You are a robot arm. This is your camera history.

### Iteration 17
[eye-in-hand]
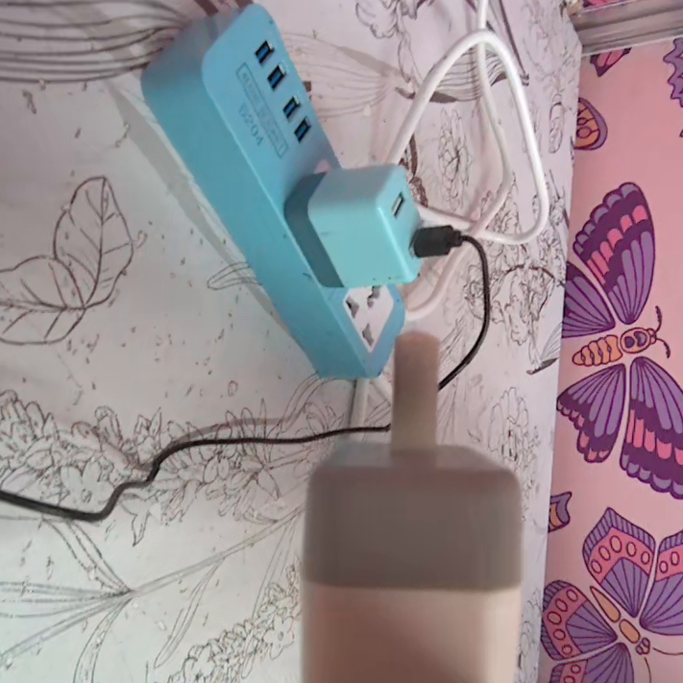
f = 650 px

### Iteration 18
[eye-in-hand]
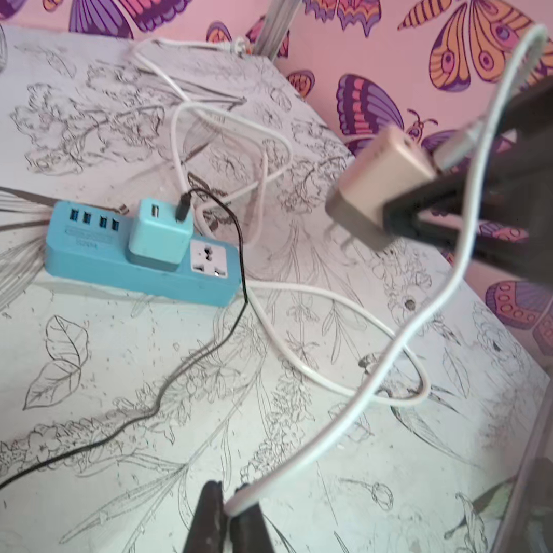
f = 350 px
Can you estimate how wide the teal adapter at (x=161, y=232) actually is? 4.1 cm
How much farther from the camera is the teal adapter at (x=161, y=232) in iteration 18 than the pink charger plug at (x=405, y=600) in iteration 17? 17.2 cm
